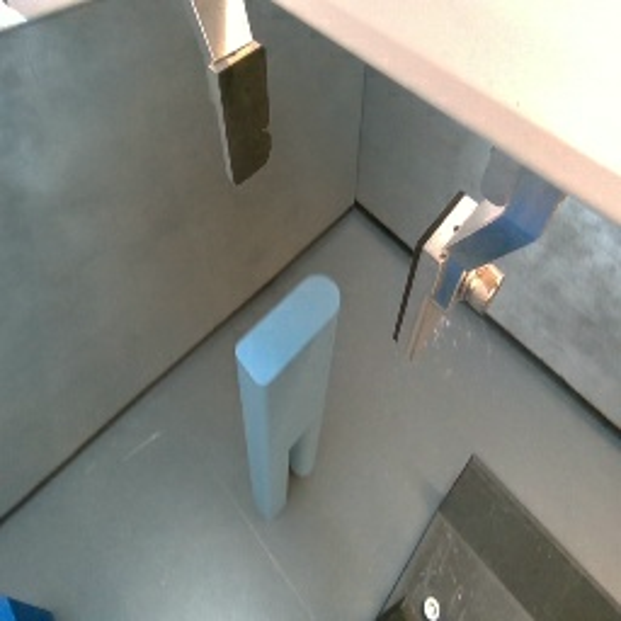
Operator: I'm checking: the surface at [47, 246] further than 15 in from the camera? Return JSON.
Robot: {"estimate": false}
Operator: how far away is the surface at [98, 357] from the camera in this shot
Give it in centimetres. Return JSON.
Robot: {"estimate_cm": 28.4}
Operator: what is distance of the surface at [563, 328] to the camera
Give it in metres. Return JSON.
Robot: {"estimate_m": 0.326}
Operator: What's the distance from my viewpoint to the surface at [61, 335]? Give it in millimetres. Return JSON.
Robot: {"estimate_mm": 270}
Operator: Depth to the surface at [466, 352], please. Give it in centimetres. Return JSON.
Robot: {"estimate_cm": 34.5}
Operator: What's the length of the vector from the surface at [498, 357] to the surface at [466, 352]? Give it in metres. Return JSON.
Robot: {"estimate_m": 0.029}
